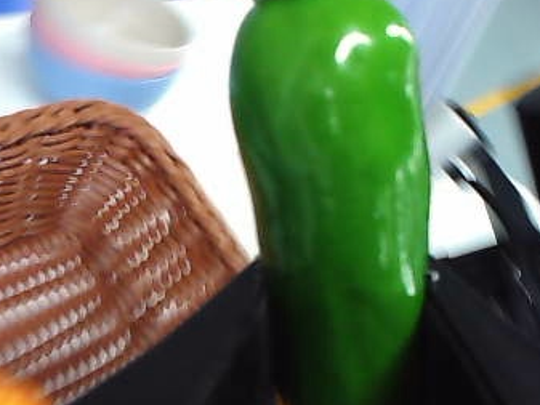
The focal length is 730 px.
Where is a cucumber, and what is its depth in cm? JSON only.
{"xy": [329, 226], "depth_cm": 9.8}
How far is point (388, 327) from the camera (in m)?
0.104
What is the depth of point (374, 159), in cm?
9.6
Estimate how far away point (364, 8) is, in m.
0.096
